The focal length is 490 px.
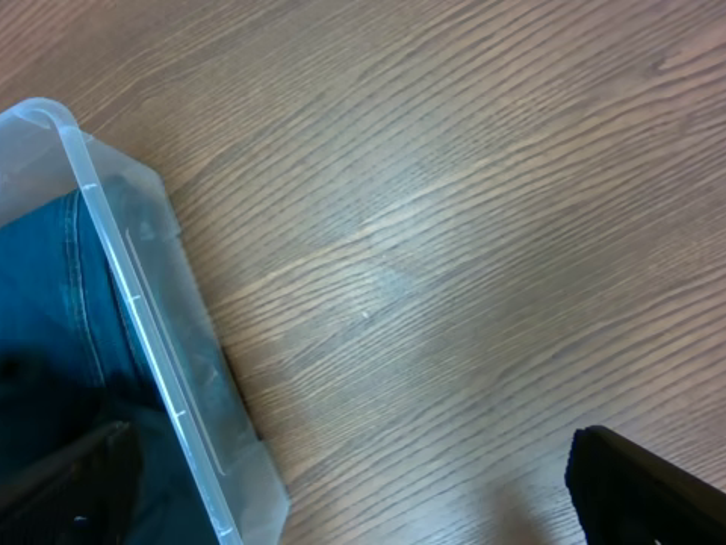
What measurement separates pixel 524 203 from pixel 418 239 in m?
0.092

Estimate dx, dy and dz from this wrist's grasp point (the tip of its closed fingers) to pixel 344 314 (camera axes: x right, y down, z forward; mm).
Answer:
(-15, 2, 338)

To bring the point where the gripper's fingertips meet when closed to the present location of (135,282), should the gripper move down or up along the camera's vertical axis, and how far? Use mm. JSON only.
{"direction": "up", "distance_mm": 28}

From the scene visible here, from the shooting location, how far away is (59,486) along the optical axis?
2.72 inches

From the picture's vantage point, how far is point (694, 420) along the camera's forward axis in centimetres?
39.3

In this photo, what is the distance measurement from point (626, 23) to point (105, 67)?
0.465 m

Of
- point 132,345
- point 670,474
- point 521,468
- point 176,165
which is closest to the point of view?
point 670,474

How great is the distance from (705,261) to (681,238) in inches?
1.00

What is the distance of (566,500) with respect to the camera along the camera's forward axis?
40.8 cm

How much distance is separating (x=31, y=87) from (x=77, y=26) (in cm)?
7.6

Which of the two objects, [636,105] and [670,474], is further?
[636,105]

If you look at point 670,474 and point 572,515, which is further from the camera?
point 572,515

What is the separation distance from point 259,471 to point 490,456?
19.3 centimetres

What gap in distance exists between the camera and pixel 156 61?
0.454m

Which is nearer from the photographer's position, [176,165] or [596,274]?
[596,274]

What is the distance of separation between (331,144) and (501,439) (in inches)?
11.49

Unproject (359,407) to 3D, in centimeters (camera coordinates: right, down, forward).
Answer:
(-0.4, 11.9, 43.2)

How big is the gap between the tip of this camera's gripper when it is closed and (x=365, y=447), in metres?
0.357

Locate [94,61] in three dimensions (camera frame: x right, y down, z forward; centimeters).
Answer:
(-25.9, -20.3, 46.3)

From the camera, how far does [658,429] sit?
397 millimetres

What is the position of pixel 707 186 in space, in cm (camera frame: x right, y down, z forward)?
(27.2, -6.8, 39.0)

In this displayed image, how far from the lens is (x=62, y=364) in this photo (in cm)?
38.6

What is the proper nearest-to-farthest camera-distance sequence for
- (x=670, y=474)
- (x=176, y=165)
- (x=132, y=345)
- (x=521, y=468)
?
(x=670, y=474) → (x=132, y=345) → (x=521, y=468) → (x=176, y=165)

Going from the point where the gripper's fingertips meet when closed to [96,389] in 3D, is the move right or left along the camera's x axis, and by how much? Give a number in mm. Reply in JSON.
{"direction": "left", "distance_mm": 209}

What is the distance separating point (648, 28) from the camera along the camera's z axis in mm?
394

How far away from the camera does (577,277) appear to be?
40.5 centimetres

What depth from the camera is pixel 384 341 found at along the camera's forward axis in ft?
1.403
